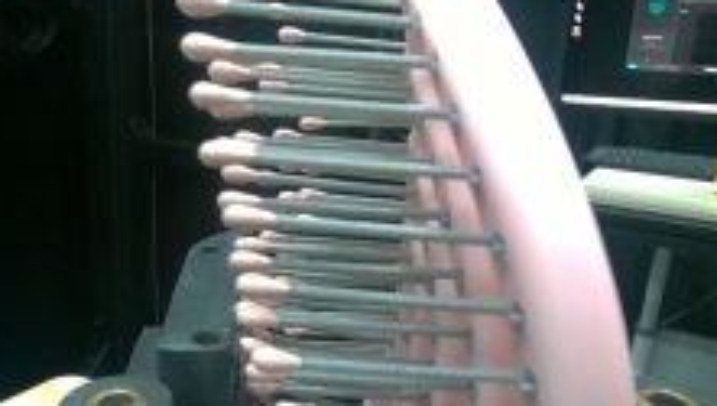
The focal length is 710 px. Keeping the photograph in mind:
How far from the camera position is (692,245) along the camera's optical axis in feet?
3.147

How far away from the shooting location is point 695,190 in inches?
47.13

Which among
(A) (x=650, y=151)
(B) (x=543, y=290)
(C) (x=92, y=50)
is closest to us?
(B) (x=543, y=290)

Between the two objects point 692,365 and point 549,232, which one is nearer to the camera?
point 549,232

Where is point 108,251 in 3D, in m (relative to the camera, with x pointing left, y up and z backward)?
(0.507, -0.099, -1.384)

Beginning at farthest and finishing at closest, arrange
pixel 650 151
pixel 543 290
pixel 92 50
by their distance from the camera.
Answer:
pixel 650 151 > pixel 92 50 > pixel 543 290

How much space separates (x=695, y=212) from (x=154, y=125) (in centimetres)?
96.1

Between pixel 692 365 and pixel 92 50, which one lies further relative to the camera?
pixel 692 365

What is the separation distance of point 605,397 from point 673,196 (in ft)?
3.874

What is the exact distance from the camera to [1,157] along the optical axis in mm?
1263

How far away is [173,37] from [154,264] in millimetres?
467

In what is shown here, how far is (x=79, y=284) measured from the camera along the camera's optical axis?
1446mm

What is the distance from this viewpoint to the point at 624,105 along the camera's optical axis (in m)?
1.453

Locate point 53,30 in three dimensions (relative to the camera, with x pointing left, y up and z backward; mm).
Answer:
(575, 324, -1294)

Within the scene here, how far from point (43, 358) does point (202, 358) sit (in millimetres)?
1512

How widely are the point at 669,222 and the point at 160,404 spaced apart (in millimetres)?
996

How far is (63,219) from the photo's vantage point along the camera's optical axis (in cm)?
138.9

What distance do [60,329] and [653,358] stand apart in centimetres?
126.6

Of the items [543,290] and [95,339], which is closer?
[543,290]

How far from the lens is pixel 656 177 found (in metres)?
1.293

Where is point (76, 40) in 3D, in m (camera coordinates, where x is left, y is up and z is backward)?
(0.550, 0.315, -1.341)

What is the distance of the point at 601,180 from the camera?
1235 millimetres

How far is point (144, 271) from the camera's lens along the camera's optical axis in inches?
56.90
